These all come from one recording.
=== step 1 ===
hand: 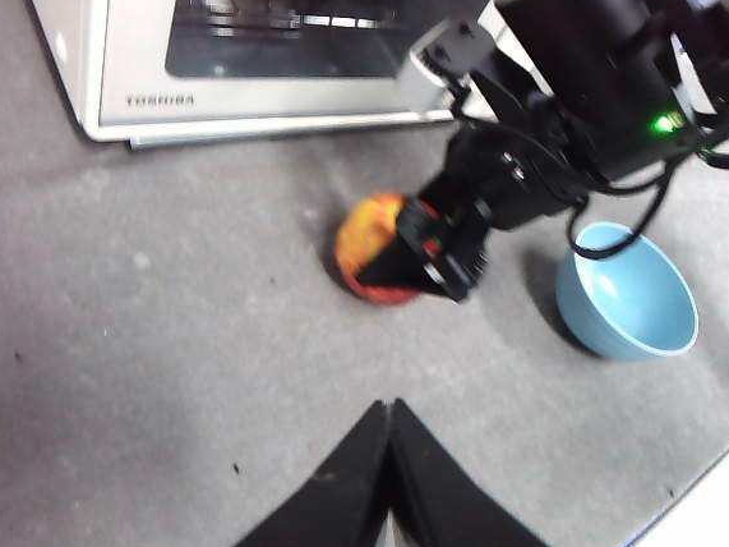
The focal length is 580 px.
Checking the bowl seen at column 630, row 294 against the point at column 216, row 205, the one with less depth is the point at column 216, row 205.
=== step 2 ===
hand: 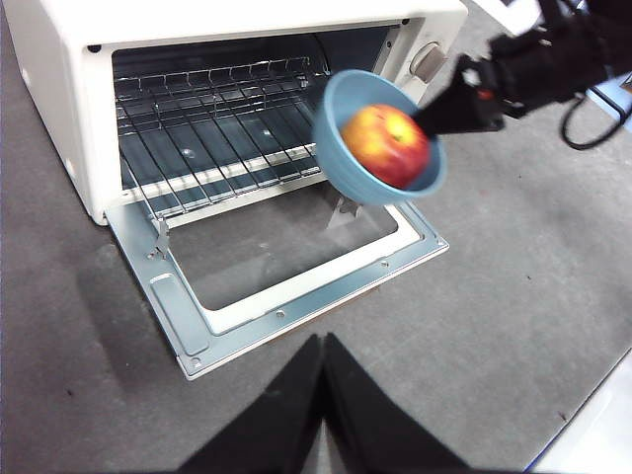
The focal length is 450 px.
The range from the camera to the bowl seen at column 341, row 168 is 0.359 metres.
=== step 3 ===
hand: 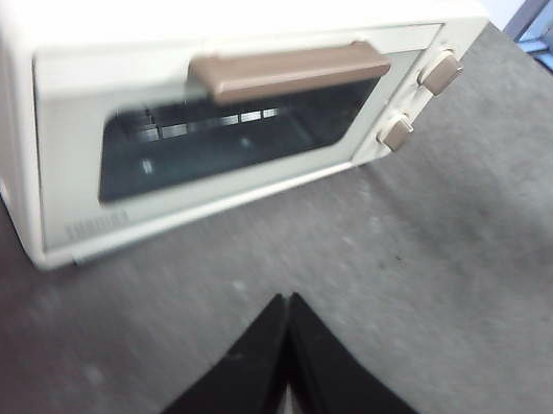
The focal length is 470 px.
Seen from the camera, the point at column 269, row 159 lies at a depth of 0.393 metres.
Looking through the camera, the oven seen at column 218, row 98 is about 0.243 metres away.
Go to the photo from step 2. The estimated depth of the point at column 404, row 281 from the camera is 0.487 metres.
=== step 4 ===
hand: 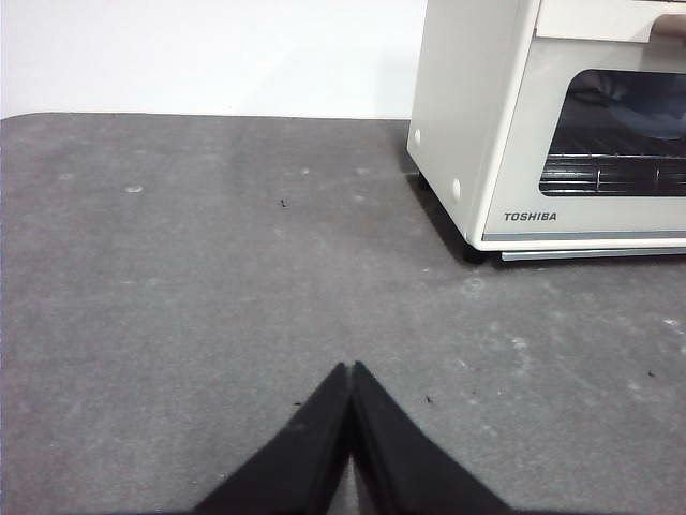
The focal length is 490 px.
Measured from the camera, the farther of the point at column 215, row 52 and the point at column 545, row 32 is the point at column 215, row 52.
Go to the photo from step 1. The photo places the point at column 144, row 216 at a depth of 0.380 metres.
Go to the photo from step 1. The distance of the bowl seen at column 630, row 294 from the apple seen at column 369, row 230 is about 0.276 metres.
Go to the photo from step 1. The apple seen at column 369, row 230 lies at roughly 0.372 metres from the camera.
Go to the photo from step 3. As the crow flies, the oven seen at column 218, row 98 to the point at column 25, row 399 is 0.224 metres.
